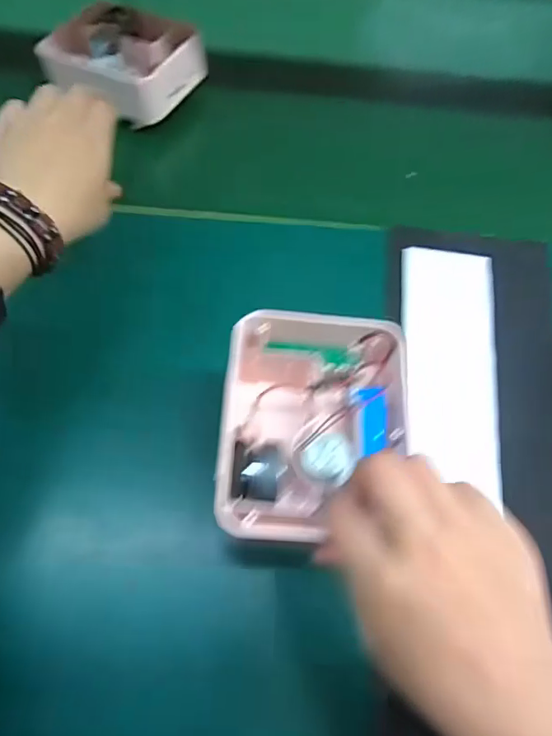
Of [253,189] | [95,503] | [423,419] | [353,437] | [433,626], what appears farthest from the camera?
[253,189]

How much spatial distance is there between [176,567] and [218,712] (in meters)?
0.132

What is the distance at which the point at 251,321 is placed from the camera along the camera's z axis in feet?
0.938

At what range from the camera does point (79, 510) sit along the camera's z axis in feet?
1.314

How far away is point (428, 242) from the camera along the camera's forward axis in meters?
0.439

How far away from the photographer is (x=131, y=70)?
45.9 centimetres

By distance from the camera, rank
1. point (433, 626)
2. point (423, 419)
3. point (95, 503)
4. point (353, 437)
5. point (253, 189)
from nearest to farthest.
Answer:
point (433, 626), point (353, 437), point (423, 419), point (95, 503), point (253, 189)

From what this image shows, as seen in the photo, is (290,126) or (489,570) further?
(290,126)

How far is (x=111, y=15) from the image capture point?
479mm

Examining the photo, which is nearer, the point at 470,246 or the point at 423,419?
the point at 423,419

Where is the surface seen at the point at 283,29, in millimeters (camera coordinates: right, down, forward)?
(10, -560, 872)

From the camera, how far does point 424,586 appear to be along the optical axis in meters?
0.185

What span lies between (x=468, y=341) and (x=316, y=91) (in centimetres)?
29.8

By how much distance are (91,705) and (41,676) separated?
5.0 centimetres

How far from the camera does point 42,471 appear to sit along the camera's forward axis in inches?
14.90

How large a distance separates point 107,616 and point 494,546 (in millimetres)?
342

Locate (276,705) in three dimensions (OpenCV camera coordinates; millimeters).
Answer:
(0, 312, 431)

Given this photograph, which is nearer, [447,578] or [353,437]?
[447,578]

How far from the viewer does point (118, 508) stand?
426mm

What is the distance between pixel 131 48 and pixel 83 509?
0.412 m

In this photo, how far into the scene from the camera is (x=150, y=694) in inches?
15.72

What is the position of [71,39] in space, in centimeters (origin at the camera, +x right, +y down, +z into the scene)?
(-19.2, -30.4, 48.1)

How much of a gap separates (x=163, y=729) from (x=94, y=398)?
0.289m
